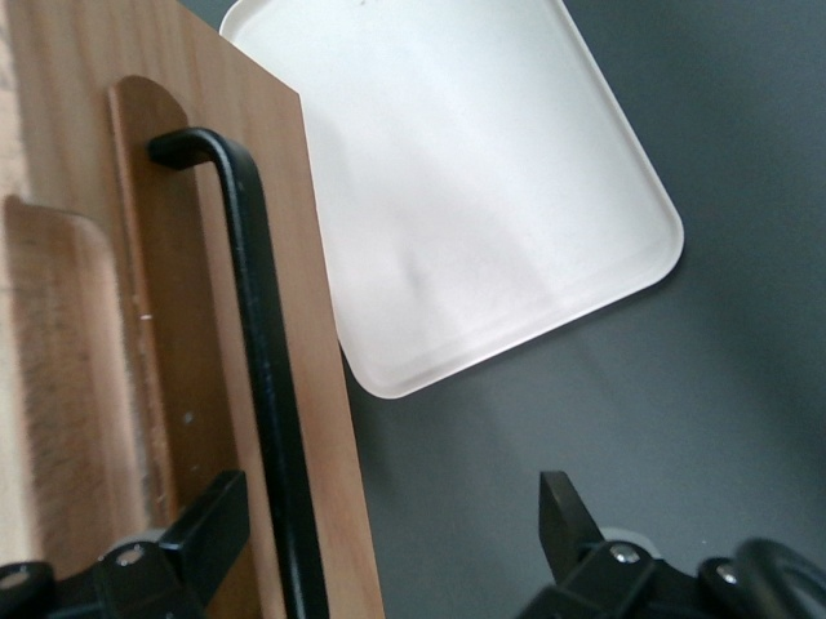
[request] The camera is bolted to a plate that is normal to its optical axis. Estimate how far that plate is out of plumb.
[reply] 69 degrees
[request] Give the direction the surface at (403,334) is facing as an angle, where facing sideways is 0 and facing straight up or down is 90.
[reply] 89 degrees
